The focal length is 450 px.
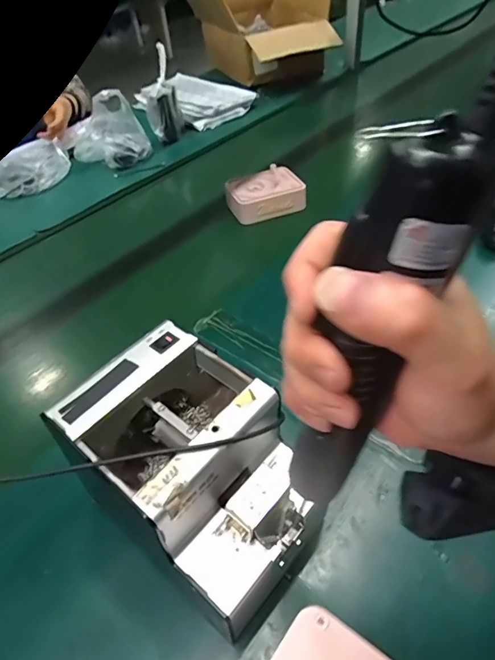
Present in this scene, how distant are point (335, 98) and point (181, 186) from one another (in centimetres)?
61.7

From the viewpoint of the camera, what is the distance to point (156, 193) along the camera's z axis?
1137mm

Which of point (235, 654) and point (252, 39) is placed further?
point (252, 39)

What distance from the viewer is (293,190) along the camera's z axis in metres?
0.779

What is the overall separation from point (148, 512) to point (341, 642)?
16.3 cm

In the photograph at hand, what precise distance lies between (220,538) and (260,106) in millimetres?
1076

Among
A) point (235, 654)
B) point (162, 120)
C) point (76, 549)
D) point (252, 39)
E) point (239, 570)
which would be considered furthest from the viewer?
point (252, 39)

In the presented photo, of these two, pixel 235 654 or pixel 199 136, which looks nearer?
pixel 235 654

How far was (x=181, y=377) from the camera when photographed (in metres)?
0.381

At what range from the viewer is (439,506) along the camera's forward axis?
22.5cm

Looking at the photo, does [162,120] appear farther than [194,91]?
No

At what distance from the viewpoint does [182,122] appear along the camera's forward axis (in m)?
1.058

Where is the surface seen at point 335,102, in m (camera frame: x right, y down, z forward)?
(0.272, -0.706, 1.405)

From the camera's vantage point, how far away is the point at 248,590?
307 mm

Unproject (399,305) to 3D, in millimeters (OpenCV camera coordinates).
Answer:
(47, -8, 142)

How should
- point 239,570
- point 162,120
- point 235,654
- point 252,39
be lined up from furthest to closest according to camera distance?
point 252,39
point 162,120
point 235,654
point 239,570

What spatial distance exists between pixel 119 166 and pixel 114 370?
0.748 meters

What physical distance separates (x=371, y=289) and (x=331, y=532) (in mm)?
323

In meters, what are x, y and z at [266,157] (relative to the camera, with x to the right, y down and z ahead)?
(0.051, -0.458, 1.206)

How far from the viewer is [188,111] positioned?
43.70 inches

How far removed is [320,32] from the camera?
3.810 ft

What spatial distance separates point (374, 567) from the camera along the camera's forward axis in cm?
38.9

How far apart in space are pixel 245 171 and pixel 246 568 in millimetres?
1068
